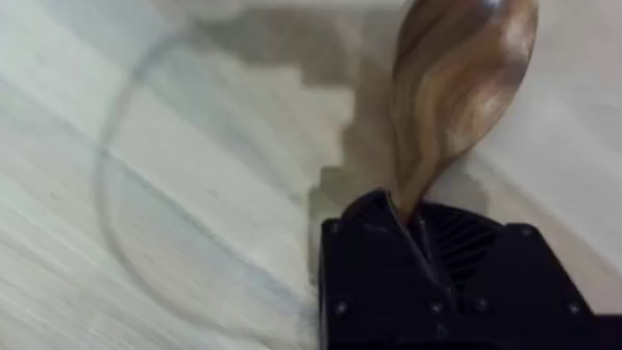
Q: How far is the surface at (233,111) from the surface at (303,98)?
A: approximately 1.6 inches
Q: Work out how far the surface at (254,242) is from the camera's viewpoint.
A: approximately 9.3 inches
Q: As seen in the photo, which lies farther from the camera: the surface at (604,109) or the surface at (131,303)?
A: the surface at (131,303)
Q: What's the depth of the surface at (233,111) in this frame?
A: approximately 8.8 inches
Q: the depth at the surface at (168,119)?
A: approximately 8.9 inches
Q: Estimate how far the surface at (168,119) lies from the surface at (254,242) in the physical scene.
A: approximately 3.6 inches
Q: The surface at (256,310) to the surface at (604,109), how far?
A: approximately 9.4 inches
